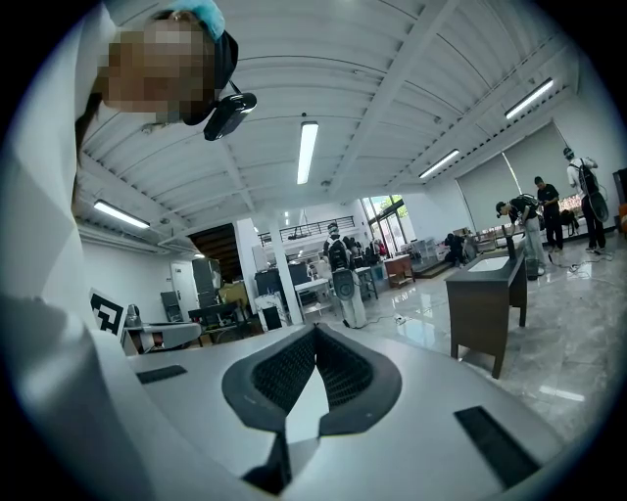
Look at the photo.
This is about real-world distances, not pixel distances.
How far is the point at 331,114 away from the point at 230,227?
3.47m
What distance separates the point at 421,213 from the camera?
4.35m
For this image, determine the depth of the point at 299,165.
1.95m
